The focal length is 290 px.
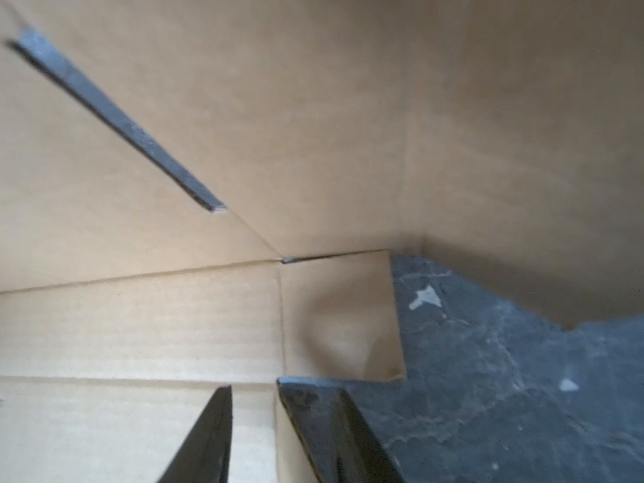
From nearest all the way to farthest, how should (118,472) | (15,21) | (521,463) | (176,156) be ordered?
(15,21), (176,156), (521,463), (118,472)

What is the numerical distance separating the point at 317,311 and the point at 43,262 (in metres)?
0.117

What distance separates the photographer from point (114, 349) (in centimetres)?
13.4

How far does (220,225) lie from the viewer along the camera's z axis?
89 millimetres

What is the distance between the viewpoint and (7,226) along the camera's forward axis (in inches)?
3.06

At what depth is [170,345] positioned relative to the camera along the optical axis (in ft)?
0.419

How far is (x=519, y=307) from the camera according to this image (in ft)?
0.369

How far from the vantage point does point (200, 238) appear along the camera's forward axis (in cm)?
9.8

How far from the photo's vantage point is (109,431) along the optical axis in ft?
0.434

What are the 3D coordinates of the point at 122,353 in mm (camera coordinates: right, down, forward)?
(-99, 52, 133)

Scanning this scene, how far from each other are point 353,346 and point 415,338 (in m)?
0.024

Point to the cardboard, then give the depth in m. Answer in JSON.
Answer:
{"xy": [106, 325], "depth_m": 0.136}

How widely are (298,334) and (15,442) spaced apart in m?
0.183

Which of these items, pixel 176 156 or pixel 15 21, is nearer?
pixel 15 21

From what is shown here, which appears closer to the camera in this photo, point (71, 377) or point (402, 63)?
point (402, 63)

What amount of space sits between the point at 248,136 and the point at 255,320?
8.4 centimetres

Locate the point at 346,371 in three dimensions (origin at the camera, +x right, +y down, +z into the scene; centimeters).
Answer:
(0.8, 4.7, 11.7)

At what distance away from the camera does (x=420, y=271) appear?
12.1 cm
